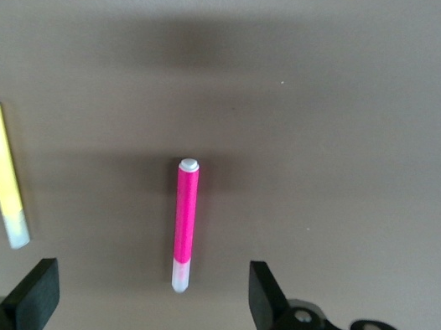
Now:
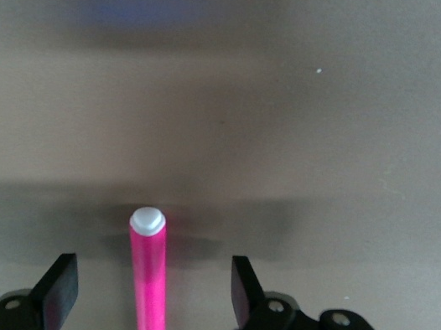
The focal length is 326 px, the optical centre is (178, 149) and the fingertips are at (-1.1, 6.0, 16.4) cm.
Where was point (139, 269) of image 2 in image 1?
[181, 196]
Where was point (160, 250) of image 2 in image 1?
[195, 183]
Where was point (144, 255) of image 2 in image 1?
[185, 186]
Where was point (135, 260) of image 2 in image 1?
[179, 191]
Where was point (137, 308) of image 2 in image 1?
[176, 227]
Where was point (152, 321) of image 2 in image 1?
[185, 236]
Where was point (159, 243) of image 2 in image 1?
[195, 179]
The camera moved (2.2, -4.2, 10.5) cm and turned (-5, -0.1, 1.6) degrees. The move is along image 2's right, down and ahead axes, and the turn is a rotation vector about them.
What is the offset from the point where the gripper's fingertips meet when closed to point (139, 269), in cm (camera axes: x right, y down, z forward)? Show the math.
Match in image 1: (181, 196)
Lens distortion: small
Corrected for the turn = (181, 196) rotated by (5, 0.1, -1.6) degrees = (182, 167)
Disparity in y = 167 - 269 = -102 px
Pixels from centre = 167 - 149 = 18 px
Depth = (focal length * move down - pixels from centre * move ahead) / disparity = (326 * (-4.2) - 18 * 10.5) / (-102) = (-1369.2 - 189) / (-102) = -1558.2 / (-102) = 15.3 cm
Right of the camera = (x - centre x) * depth / focal length = (139 - 178) * 15.3 / 326 = -1.8 cm
Down from the camera = (y - centre y) * depth / focal length = (269 - 149) * 15.3 / 326 = 5.6 cm
Offset = (right, down, depth) - fingertips = (-1.8, 5.6, 15.3) - (-1.1, 6.0, 16.4) = (-0.7, -0.4, -1.1) cm
Between the fingers? yes
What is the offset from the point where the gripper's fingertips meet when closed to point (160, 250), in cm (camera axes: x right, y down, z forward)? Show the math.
Match in image 1: (195, 183)
Lens distortion: small
Corrected for the turn = (195, 183) rotated by (5, 0.1, -1.6) degrees = (196, 154)
Disparity in y = 154 - 250 = -96 px
Pixels from centre = 154 - 149 = 5 px
Depth = (focal length * move down - pixels from centre * move ahead) / disparity = (326 * (-4.2) - 5 * 10.5) / (-96) = (-1369.2 - 52.5) / (-96) = -1421.7 / (-96) = 14.8 cm
Right of the camera = (x - centre x) * depth / focal length = (160 - 178) * 14.8 / 326 = -0.8 cm
Down from the camera = (y - centre y) * depth / focal length = (250 - 149) * 14.8 / 326 = 4.6 cm
Offset = (right, down, depth) - fingertips = (-0.8, 4.6, 14.8) - (-1.1, 6.0, 16.4) = (0.3, -1.4, -1.6) cm
Between the fingers? maybe
